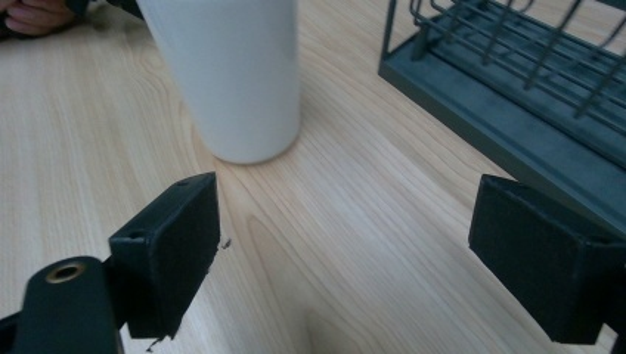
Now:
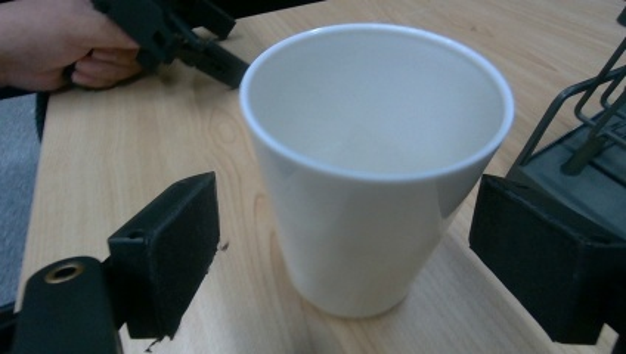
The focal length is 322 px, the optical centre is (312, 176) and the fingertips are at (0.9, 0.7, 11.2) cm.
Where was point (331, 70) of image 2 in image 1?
out of view
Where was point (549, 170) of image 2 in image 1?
[404, 61]
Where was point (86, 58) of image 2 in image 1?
[16, 4]
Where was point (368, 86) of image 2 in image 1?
out of view
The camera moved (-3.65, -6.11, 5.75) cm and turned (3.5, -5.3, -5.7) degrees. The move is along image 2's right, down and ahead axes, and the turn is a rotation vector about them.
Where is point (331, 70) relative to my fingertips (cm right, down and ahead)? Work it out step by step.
In image 1: out of view, so can't triangulate
Depth by eye: about 12.4 cm
Right of the camera = (x - centre x) * depth / focal length = (331 - 312) * 12.4 / 322 = 0.7 cm
Down from the camera = (y - centre y) * depth / focal length = (70 - 176) * 12.4 / 322 = -4.1 cm
From the fingertips = (right, down, depth) - fingertips = (0.7, -4.1, 12.4) - (0.9, 0.7, 11.2) = (-0.2, -4.8, 1.2) cm
Would the fingertips close on that exact spot? no
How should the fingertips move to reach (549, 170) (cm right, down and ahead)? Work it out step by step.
In image 1: (404, 61)
Lens distortion: small
Corrected for the turn = (404, 61) rotated by (-3.5, 5.3, 5.7) degrees = (445, 91)
Parallax in x = 445 - 549 = -104 px
Pixels from centre = 445 - 312 = 133 px
Depth = (focal length * move right - pixels from centre * move ahead) / parallax = (322 * (-3.65) - 133 * 5.75) / (-104) = (-1175.3 - 764.75) / (-104) = -1940.05 / (-104) = 18.7 cm
Right of the camera = (x - centre x) * depth / focal length = (549 - 312) * 18.7 / 322 = 13.8 cm
Down from the camera = (y - centre y) * depth / focal length = (170 - 176) * 18.7 / 322 = -0.3 cm
From the fingertips = (right, down, depth) - fingertips = (13.8, -0.3, 18.7) - (0.9, 0.7, 11.2) = (12.9, -1.0, 7.5) cm
Would the fingertips close on that exact spot? no
